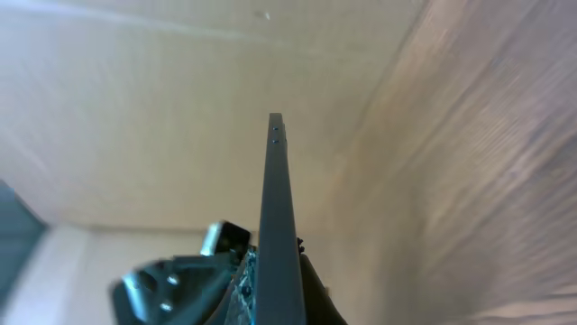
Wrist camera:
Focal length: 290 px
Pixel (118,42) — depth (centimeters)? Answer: 43.7
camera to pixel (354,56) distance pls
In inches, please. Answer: 19.0
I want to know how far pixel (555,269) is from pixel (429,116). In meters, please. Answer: 0.223
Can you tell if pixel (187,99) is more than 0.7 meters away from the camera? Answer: No.
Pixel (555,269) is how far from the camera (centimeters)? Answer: 24.8
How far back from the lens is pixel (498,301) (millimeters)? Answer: 297
